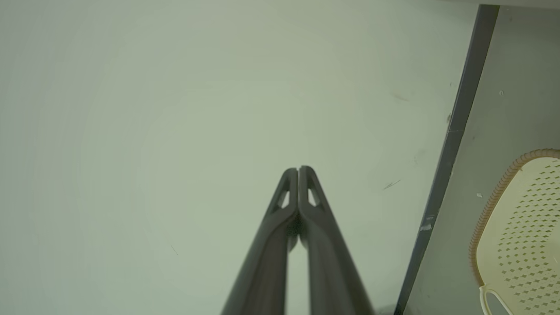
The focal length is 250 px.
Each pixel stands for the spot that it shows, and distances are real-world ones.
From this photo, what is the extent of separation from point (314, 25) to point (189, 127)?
316 millimetres

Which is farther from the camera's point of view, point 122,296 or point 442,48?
point 122,296

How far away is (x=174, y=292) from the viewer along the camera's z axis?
730mm

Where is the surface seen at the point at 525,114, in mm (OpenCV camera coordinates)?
(441, -78, 428)

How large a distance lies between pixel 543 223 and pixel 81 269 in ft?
3.309

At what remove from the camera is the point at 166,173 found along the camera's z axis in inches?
22.70

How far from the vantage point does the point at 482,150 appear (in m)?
0.534

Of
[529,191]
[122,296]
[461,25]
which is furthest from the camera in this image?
[122,296]

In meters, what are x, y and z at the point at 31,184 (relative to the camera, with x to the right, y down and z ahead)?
(-0.530, 0.057, 0.529)

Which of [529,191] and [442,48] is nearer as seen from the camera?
[529,191]

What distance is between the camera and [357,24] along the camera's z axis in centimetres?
47.1

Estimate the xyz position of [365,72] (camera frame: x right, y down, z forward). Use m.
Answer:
(0.180, -0.178, 0.525)

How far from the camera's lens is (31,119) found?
47.8 cm

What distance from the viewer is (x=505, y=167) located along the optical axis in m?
0.482

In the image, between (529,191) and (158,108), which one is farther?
(158,108)

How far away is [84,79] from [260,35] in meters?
0.333

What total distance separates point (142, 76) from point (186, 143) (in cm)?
15.2

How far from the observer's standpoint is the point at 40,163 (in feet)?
1.705

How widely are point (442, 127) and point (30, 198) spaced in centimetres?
97.9

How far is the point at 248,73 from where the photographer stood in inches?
19.71

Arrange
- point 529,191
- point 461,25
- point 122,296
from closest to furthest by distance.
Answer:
point 529,191
point 461,25
point 122,296

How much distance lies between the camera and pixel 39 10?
394 millimetres

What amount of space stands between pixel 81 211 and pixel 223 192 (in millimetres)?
332
